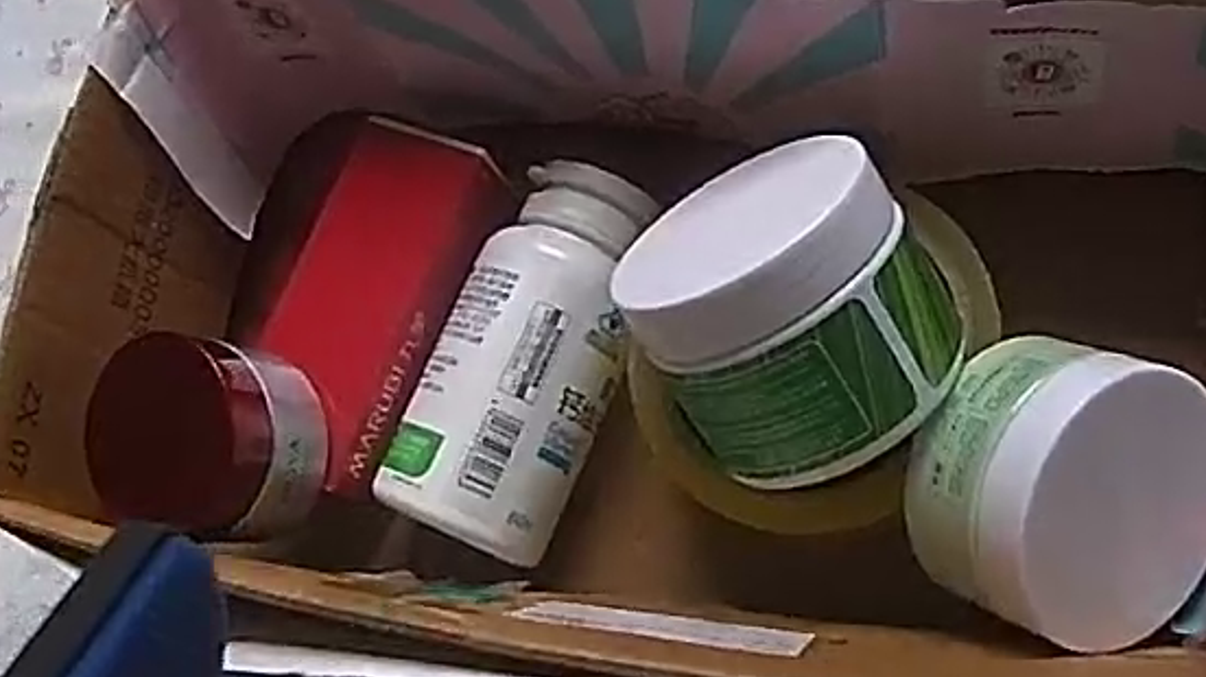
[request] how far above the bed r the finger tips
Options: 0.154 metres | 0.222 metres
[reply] 0.222 metres
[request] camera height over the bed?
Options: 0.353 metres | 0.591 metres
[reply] 0.353 metres
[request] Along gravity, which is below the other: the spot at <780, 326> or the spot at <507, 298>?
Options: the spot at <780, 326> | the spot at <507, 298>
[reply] the spot at <507, 298>
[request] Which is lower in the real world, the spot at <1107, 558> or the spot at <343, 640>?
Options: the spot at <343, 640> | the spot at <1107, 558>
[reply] the spot at <1107, 558>
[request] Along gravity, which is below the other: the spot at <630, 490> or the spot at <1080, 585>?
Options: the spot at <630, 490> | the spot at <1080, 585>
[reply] the spot at <630, 490>
